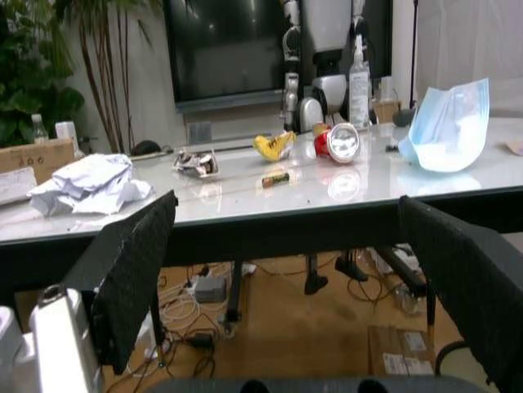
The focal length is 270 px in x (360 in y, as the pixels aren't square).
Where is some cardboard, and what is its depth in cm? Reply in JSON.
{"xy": [398, 352], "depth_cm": 90.6}
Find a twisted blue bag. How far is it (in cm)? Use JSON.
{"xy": [445, 139], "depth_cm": 37.2}
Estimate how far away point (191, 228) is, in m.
0.295
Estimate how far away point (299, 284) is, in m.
1.712
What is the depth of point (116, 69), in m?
2.504
